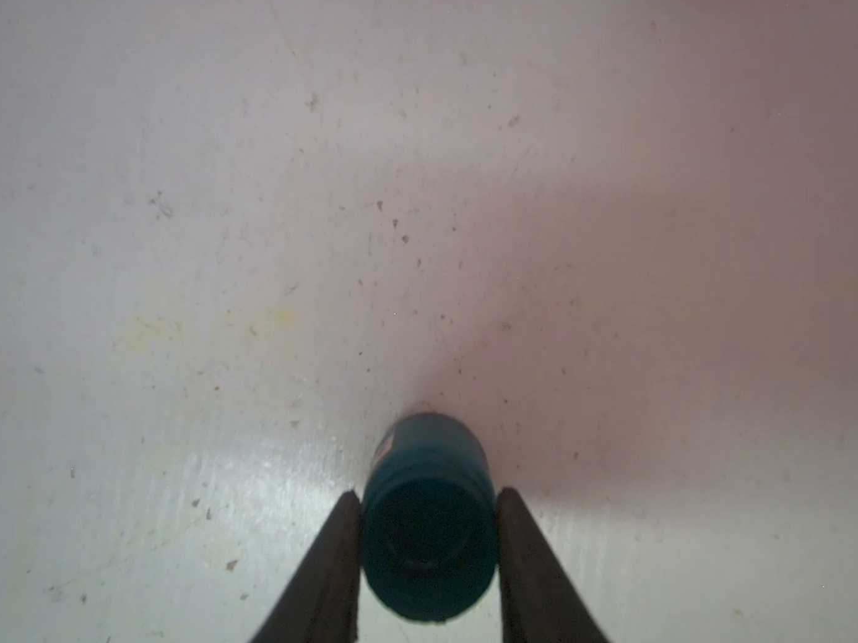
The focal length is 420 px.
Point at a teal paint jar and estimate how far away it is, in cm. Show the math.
Pixel: (429, 530)
Edge pixels: (362, 517), (494, 517)
Size in the image = 494 − 362 = 132 px
Real size ≈ 2.8 cm
Depth = focal length × real size ÷ size in the image = 420 × 2.8 ÷ 132 = 8.9 cm
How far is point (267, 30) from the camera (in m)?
0.114
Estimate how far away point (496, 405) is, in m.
0.118
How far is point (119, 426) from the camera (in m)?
0.121
